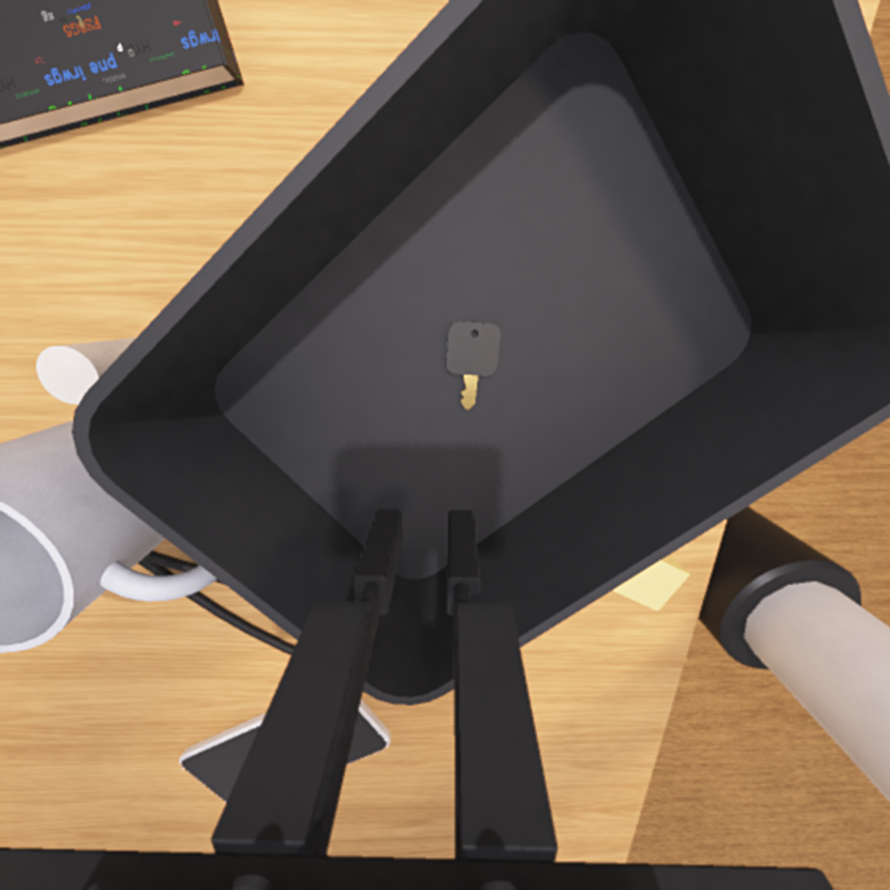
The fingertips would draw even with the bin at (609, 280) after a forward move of 77 millimetres.
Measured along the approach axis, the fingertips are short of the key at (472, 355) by 69 millimetres.
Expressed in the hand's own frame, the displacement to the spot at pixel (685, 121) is 104 millimetres right, 151 millimetres up and 62 millimetres forward.
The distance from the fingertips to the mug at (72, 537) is 127 millimetres.
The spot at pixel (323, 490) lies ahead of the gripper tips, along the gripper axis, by 66 millimetres.
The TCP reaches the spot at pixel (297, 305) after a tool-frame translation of 66 millimetres left, 81 millimetres up and 69 millimetres forward.
